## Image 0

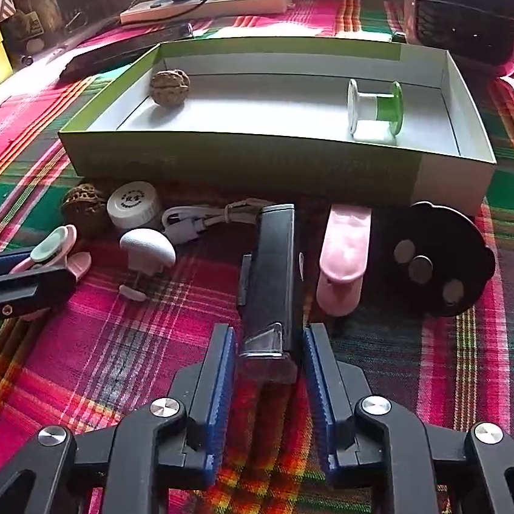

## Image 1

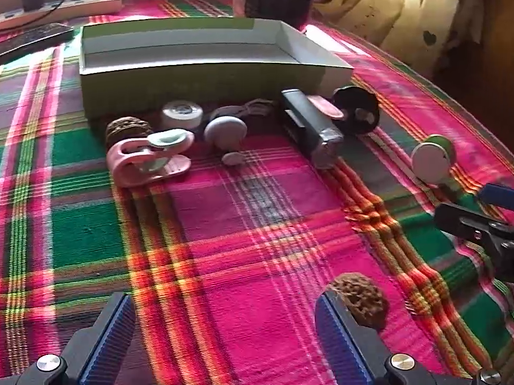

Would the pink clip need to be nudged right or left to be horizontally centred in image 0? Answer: left
